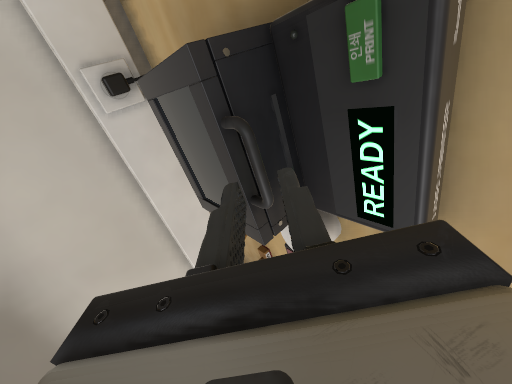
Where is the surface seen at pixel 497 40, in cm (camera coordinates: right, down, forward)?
(14.0, -8.8, 12.8)

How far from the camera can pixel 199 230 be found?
0.65 metres

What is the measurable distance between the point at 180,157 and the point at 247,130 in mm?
175

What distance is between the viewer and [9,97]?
0.40 m

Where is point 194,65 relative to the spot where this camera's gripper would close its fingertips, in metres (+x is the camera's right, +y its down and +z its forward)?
(-0.048, -0.090, 0.009)

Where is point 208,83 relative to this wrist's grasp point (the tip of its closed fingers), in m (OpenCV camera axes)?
(-0.040, -0.081, 0.017)

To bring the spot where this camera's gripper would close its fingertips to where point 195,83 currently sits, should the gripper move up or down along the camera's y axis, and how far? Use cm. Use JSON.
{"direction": "up", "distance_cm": 8.3}

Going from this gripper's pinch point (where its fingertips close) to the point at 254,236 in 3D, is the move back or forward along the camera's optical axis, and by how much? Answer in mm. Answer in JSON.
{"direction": "forward", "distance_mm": 105}

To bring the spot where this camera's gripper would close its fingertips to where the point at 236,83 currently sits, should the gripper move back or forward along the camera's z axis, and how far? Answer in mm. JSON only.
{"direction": "forward", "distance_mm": 32}

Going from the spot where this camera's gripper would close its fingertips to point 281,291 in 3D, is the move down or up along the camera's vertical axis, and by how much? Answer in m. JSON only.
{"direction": "down", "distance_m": 0.028}

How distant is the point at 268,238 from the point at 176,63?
19.0 cm

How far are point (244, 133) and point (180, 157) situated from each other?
173 mm

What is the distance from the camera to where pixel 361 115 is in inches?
6.65

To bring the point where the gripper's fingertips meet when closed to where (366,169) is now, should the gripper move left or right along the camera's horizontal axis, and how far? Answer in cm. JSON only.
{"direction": "right", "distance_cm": 9.2}

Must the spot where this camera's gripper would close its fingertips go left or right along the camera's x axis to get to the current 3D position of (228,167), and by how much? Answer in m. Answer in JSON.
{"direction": "left", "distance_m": 0.030}

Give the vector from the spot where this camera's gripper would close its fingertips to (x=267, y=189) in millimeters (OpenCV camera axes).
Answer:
(6, 1, 38)

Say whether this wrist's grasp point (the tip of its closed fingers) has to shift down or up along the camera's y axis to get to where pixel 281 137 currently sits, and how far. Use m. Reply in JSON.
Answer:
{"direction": "up", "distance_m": 0.053}

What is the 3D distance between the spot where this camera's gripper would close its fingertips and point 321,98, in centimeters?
9.8

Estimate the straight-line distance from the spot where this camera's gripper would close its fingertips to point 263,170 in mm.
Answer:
34

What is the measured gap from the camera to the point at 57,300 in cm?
50.6
